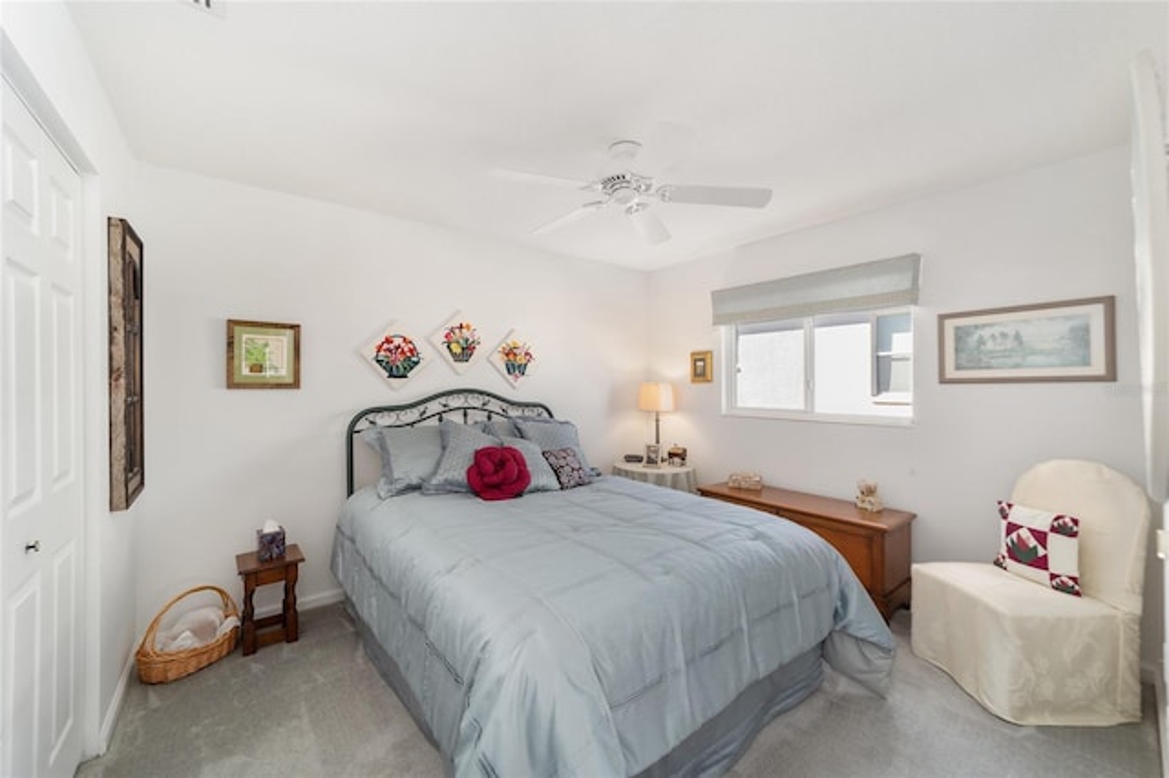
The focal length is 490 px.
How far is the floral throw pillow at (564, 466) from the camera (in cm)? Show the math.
Edges: (542, 451), (591, 482)
Real size: about 37.8 cm
Size in the image = sqrt((591 - 542)^2 + (482 - 451)^2) = 58 px
Distance from the camera = focal length * real size / size in the image = 490 * 37.8 / 58 = 319.3 cm
